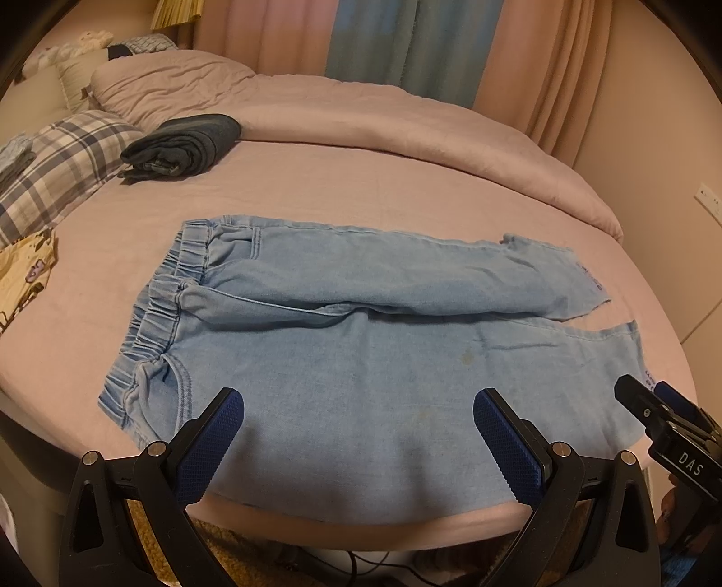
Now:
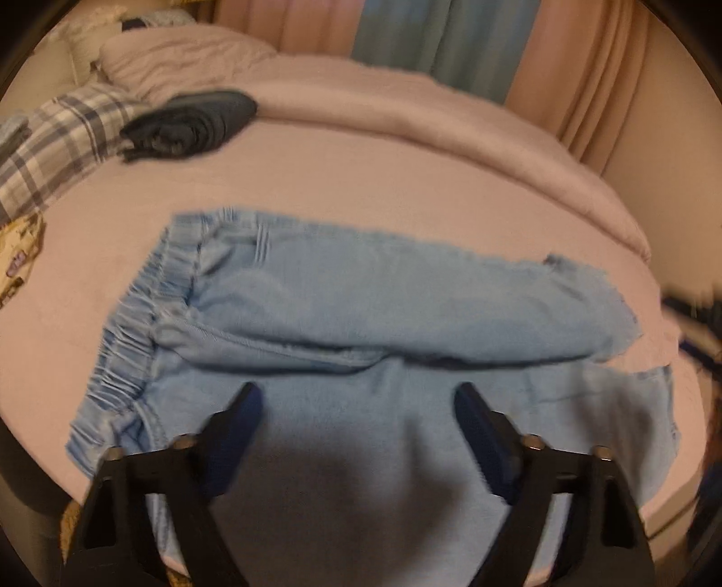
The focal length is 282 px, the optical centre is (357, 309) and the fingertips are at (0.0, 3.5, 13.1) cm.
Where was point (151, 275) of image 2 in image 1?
[169, 266]
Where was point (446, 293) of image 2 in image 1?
[405, 266]
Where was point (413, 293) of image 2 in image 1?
[374, 265]
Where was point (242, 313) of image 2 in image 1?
[245, 286]
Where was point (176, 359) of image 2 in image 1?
[195, 321]
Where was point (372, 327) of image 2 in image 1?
[341, 288]
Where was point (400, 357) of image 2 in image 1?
[365, 311]
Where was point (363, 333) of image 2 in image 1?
[335, 292]
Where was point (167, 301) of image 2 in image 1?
[187, 280]
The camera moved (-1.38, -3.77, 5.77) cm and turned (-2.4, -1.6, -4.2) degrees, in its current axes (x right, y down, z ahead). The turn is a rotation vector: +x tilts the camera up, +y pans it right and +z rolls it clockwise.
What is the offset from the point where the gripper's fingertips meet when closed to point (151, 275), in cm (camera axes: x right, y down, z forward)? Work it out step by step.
In image 1: (169, 266)
Lens distortion: too large to triangulate
Estimated depth ≈ 16.6 cm
Right of the camera ≈ -15.3 cm
Down from the camera ≈ -2.6 cm
From the fingertips = (right, down, depth) − fingertips = (-15.3, -2.6, 16.6) − (0.0, 3.5, 13.1) = (-15.3, -6.1, 3.5) cm
Is that point where the fingertips would close? no
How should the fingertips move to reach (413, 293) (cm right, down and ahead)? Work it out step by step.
In image 1: (374, 265)
Lens distortion: small
Without the rotation = (374, 265) rotated by (2.4, 1.6, 4.2) degrees = (386, 254)
Shift in y = 254 − 293 = -39 px
Pixels from centre = 254 − 309 = -55 px
Depth = (focal length × move down − pixels from centre × move ahead) / shift = (282 × (-3.77) − (-55) × 5.77) / (-39) = (-1063.14 − (-317.35)) / (-39) = -745.79 / (-39) = 19.1 cm
Right of the camera = (x − centre x) × depth / focal length = (413 − 357) × 19.1 / 282 = 3.8 cm
Down from the camera = (y − centre y) × depth / focal length = (293 − 309) × 19.1 / 282 = -1.1 cm
From the fingertips = (right, down, depth) − fingertips = (3.8, -1.1, 19.1) − (0.0, 3.5, 13.1) = (3.8, -4.6, 6.0) cm
Is that point where the fingertips would close? no
